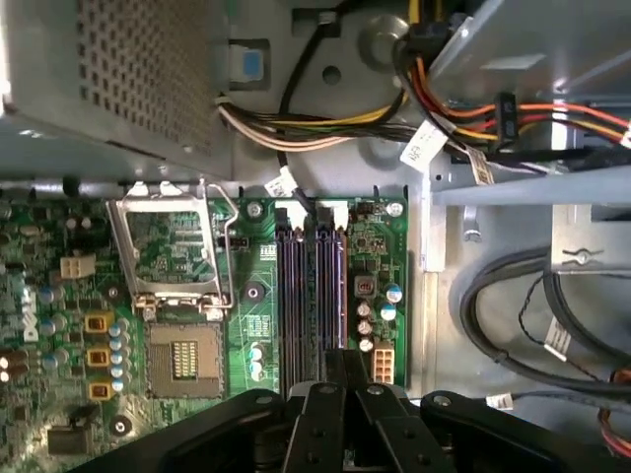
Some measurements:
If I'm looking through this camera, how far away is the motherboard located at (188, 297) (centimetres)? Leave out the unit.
19.7
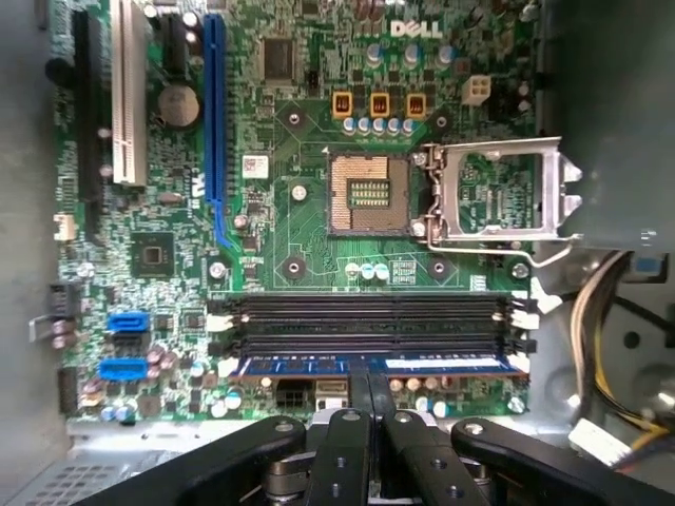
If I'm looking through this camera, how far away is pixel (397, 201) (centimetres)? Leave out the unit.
21.2
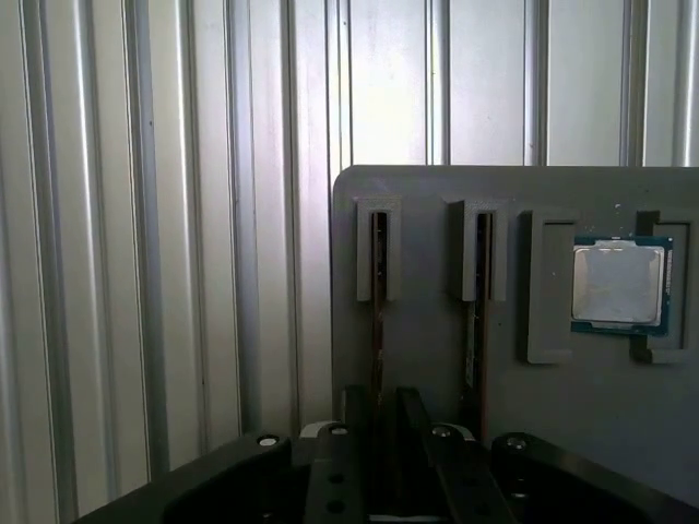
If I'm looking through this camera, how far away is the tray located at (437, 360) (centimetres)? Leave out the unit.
17.0
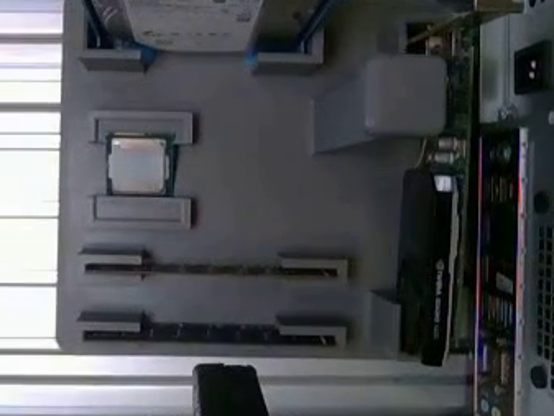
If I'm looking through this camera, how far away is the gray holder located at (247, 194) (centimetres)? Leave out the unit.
36.7
